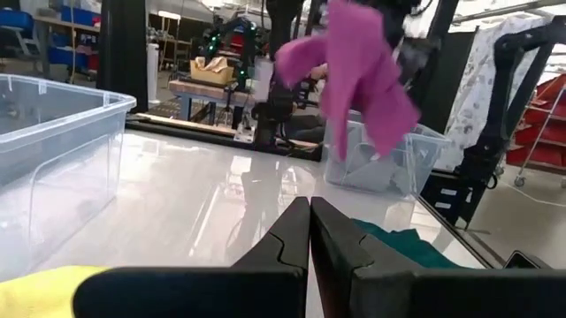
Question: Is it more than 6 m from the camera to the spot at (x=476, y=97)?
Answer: No

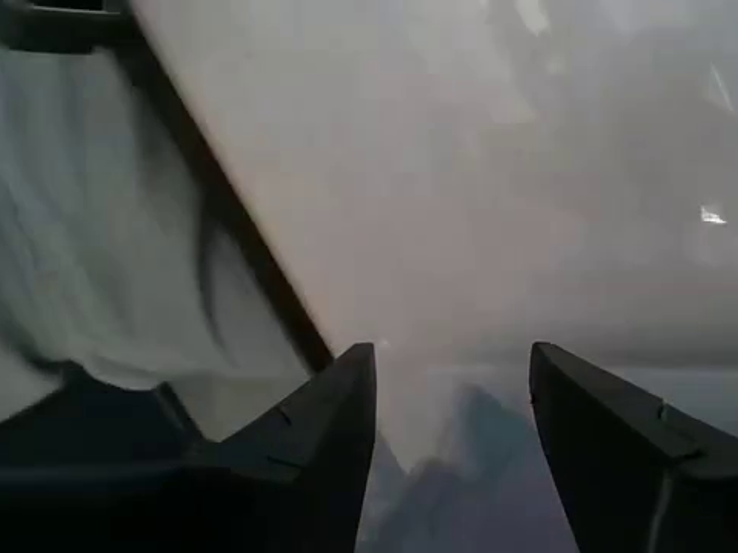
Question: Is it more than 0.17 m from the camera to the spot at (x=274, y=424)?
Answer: No

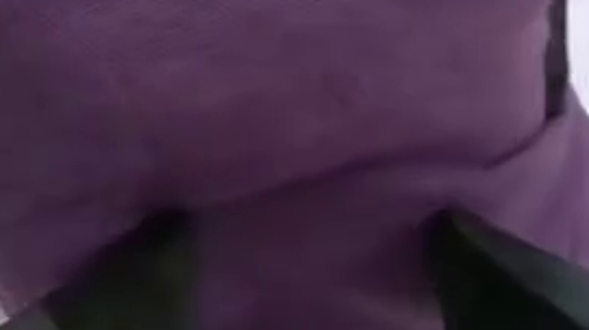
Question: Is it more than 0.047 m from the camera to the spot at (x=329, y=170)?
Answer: Yes

